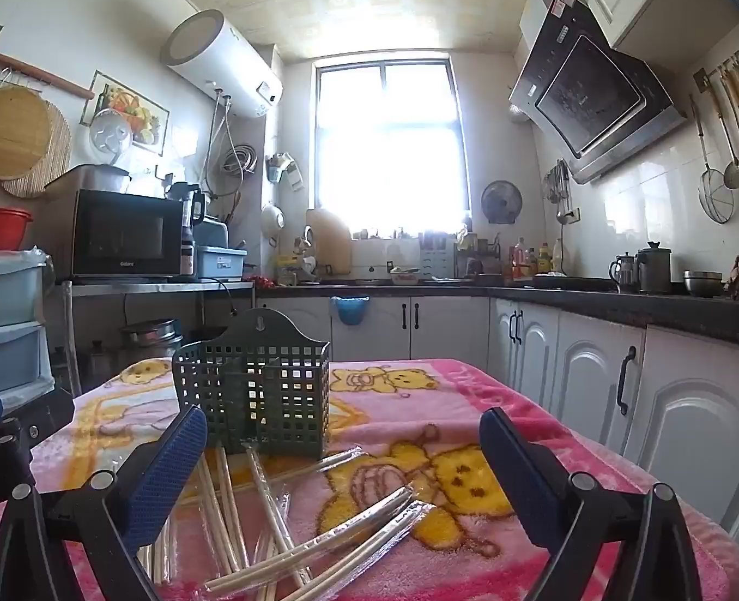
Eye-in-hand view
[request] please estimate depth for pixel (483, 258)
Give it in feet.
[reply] Approx. 6.8 feet.
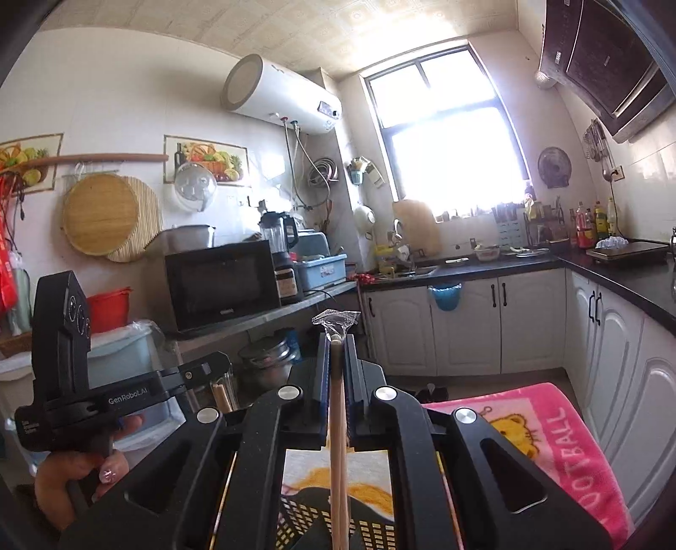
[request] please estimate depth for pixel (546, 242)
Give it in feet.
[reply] Approx. 4.1 feet.
